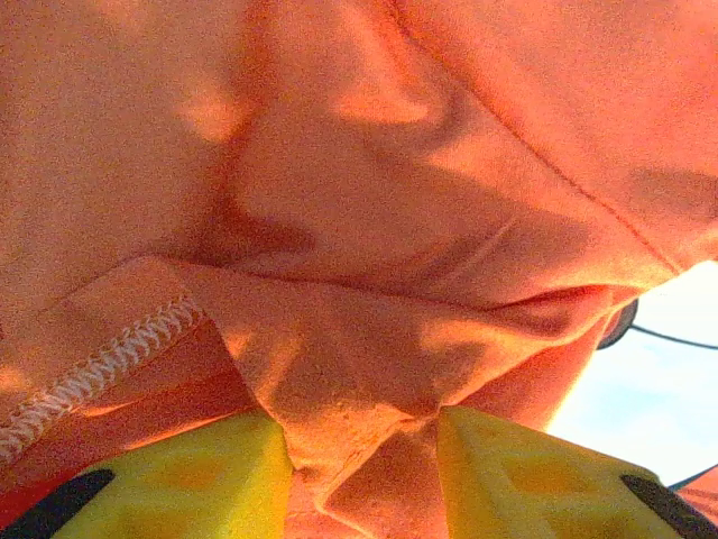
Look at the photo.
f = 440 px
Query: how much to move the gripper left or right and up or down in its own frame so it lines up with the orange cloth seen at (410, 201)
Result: Right: 0.9 cm and up: 4.2 cm
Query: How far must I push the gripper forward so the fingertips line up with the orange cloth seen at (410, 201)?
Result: Approximately 2.5 cm
